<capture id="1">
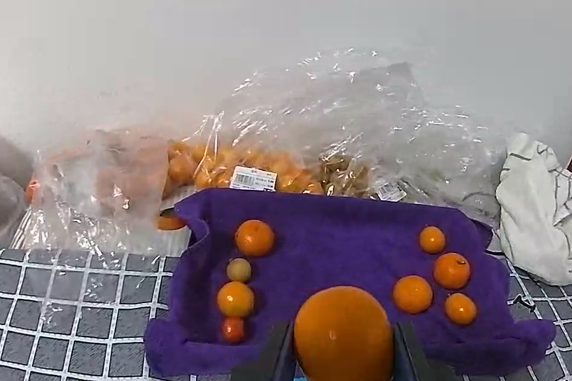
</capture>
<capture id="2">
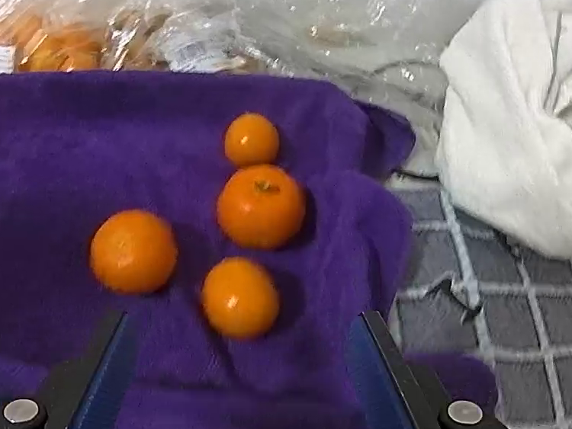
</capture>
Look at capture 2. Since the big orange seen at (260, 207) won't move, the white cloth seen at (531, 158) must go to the left in the image to meet it.
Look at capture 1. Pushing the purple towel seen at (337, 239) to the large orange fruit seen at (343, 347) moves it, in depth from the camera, closer
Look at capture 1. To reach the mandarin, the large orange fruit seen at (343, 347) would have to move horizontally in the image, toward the left.
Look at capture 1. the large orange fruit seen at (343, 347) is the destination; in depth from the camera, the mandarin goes closer
